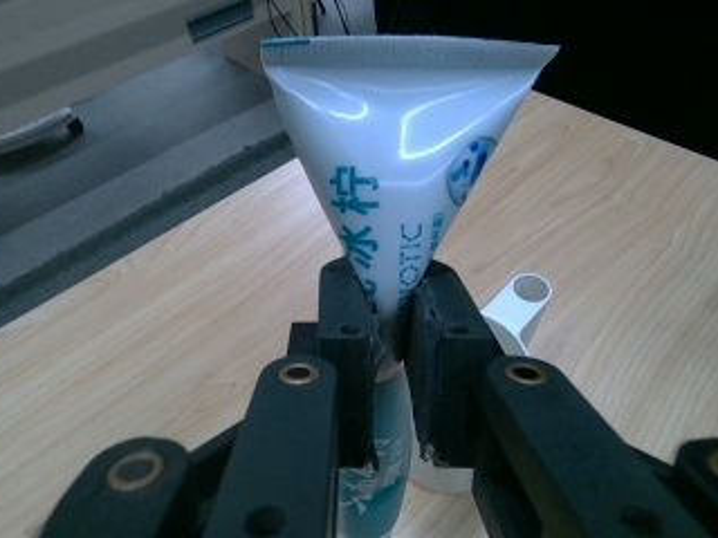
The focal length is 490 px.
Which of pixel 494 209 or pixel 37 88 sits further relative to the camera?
pixel 37 88

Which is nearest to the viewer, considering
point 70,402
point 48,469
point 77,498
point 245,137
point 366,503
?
point 77,498

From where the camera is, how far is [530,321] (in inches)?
10.50

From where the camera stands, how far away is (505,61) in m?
0.078

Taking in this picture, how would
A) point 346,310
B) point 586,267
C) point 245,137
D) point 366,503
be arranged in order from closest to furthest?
point 346,310
point 366,503
point 586,267
point 245,137

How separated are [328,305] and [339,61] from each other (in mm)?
40

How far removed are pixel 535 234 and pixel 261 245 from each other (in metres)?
0.247

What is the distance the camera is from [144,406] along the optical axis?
348mm

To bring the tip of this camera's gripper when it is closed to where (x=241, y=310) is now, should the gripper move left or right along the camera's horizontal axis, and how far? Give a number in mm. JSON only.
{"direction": "left", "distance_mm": 102}

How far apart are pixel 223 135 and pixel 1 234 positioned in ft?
2.434

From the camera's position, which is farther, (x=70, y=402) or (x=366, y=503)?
(x=70, y=402)

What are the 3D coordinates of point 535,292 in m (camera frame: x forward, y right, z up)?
(0.281, 0.099, -0.013)

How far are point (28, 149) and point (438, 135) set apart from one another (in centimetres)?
203.1

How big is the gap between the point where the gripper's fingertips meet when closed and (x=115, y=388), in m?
0.320

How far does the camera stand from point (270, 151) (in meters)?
1.580

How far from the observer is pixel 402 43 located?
0.243 ft

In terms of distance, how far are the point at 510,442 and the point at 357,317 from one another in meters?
0.030

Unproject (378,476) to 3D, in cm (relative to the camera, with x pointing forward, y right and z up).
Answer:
(10.9, 0.4, -4.6)

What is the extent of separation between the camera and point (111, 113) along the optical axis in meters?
1.796

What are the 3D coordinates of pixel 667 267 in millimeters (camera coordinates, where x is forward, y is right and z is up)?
(407, 251, 1)

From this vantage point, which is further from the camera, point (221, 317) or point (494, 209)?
point (494, 209)

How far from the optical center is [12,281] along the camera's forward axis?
125.5 centimetres

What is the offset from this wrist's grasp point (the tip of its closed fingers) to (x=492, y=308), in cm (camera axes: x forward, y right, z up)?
(15.5, 6.9, -1.4)

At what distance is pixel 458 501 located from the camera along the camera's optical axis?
297 millimetres

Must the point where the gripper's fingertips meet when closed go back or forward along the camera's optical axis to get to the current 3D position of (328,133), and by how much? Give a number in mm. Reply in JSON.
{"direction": "back", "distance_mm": 35}

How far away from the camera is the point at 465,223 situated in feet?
1.495

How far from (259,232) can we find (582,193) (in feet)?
1.014
